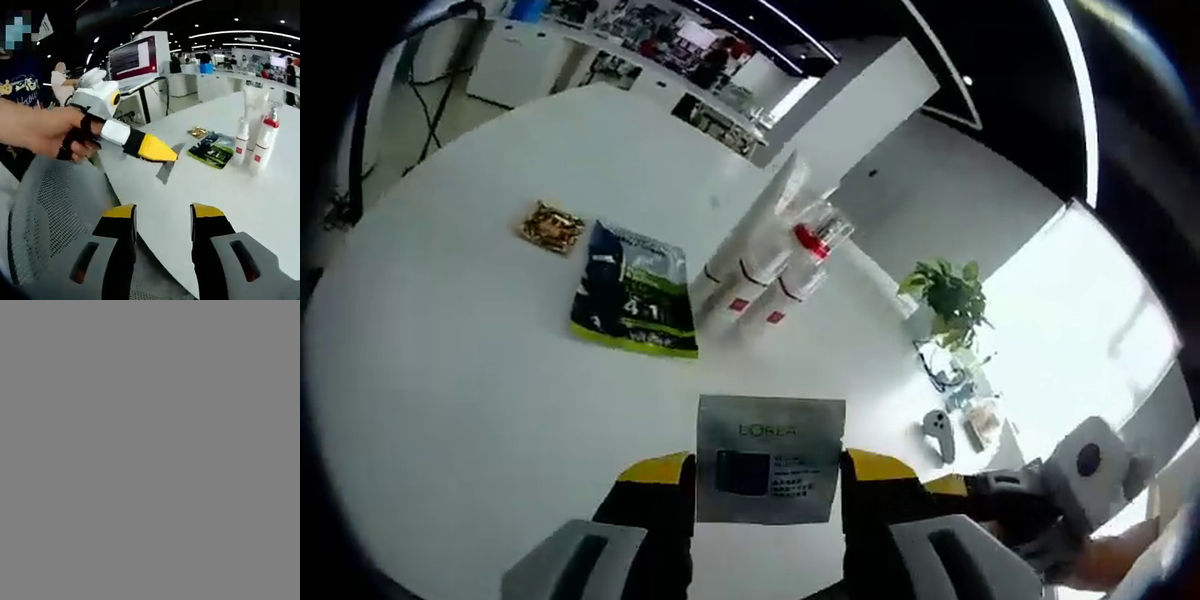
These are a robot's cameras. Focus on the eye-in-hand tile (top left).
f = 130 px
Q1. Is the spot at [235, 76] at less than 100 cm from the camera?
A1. Nope

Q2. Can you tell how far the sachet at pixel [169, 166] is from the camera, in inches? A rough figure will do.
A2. Approximately 7 in

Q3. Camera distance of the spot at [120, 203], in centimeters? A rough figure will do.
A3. Approximately 28 cm

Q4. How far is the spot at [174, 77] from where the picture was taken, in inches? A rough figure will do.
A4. Approximately 127 in

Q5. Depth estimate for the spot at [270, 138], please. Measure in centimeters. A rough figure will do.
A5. Approximately 18 cm

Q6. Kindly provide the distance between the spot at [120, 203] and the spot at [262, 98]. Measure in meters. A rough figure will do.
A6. Approximately 0.38 m

